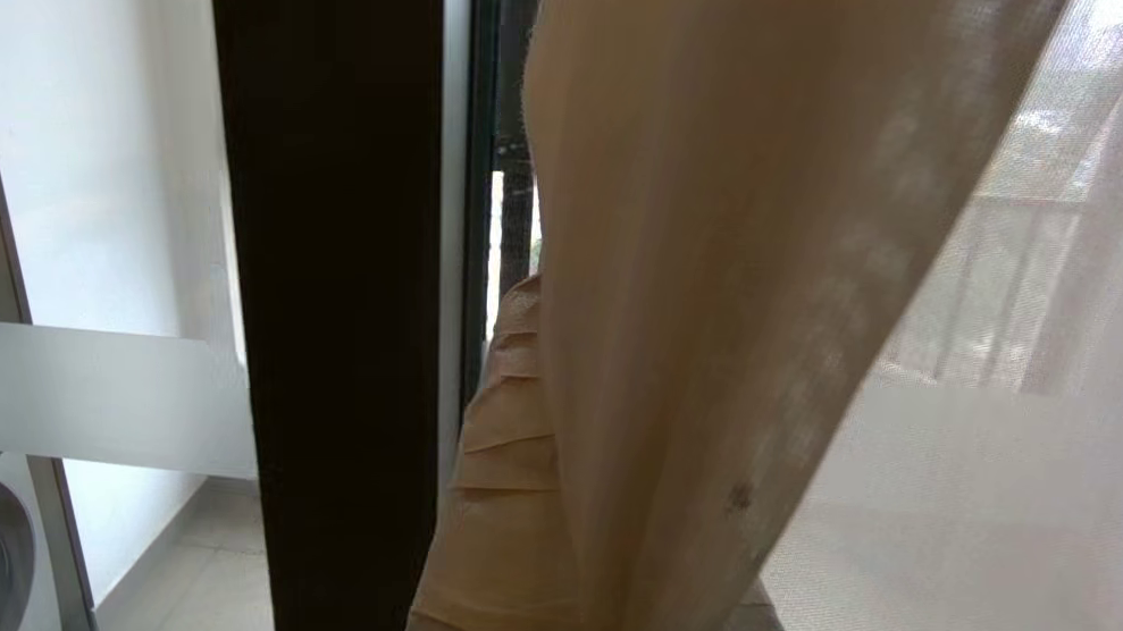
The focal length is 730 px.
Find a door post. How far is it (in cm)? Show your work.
Pixel: (330, 314)
Edges: (244, 314), (437, 314)
Size in pixels = 437 - 244 = 193 px
Real size ≈ 8.1 cm
Distance from the camera = focal length · real size / size in pixels = 730 · 8.1 / 193 = 30.6 cm
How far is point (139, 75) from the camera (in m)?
1.60
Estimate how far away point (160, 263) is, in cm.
177.0
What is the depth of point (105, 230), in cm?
155.6
